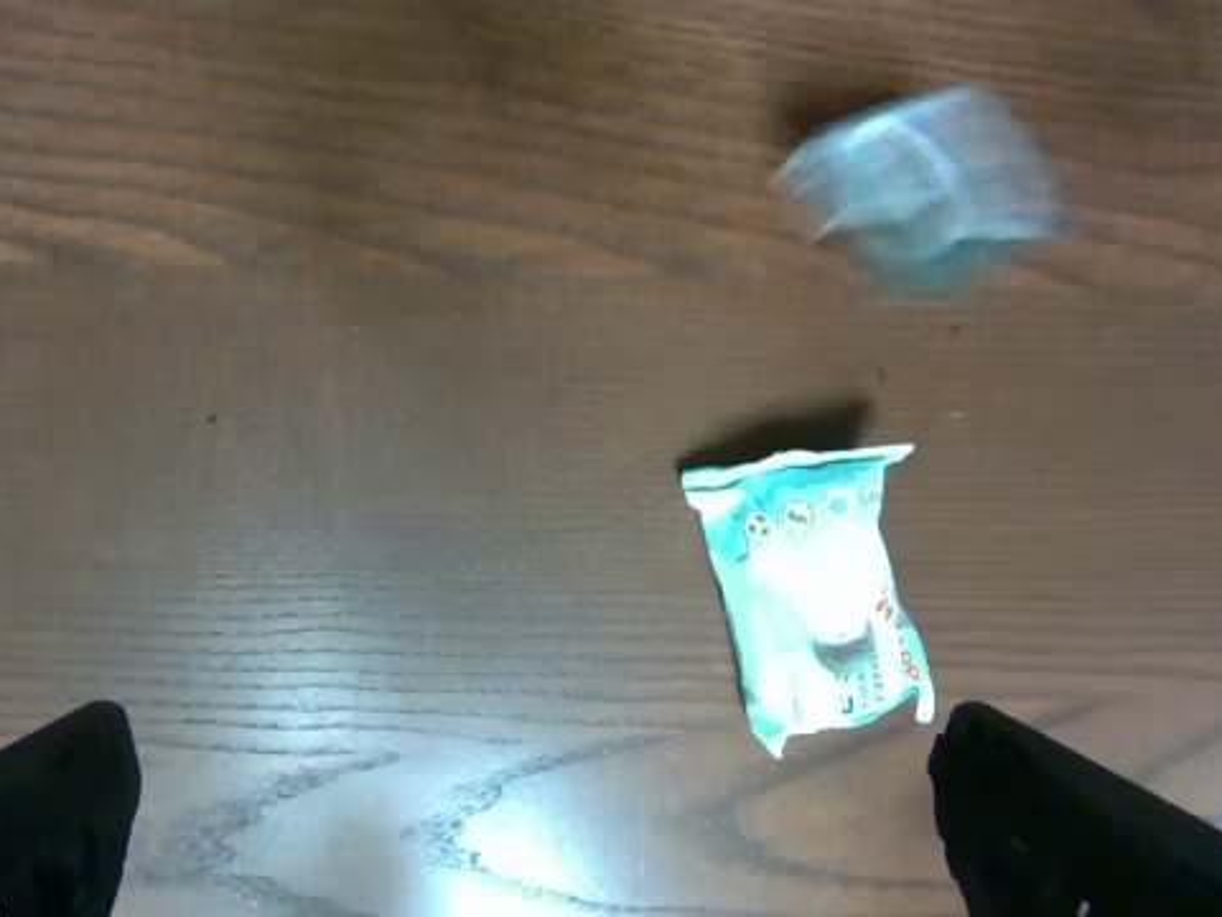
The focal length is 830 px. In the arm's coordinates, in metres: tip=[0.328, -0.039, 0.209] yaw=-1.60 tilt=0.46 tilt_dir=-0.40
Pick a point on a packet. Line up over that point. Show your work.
Packet: pixel (831, 648)
Going straight down, the gripper lands at: (421, 534)
Gap right in the image ≈ 0.156 m
Gap up in the image ≈ -0.043 m
Image right, in the arm's axes = (cos(yaw), sin(yaw)) = (cos(-1.60), sin(-1.60)) = (-0.029, -1.000)
Image up, in the arm's axes = (-sin(yaw), cos(yaw)) = (1.000, -0.029)
Move = gap right × image right + gap up × image up = 0.156 × (-0.029, -1.000) + (-0.043) × (1.000, -0.029) = (-0.048, -0.155) m
Target = tip + move = (0.328, -0.039) + (-0.048, -0.155) = (0.280, -0.194) m
Length of the move = √((-0.048)² + (-0.155)²) = 0.162 m
Already lined up (within 0.02 m)? 0.162 ≥ 0.02, so no
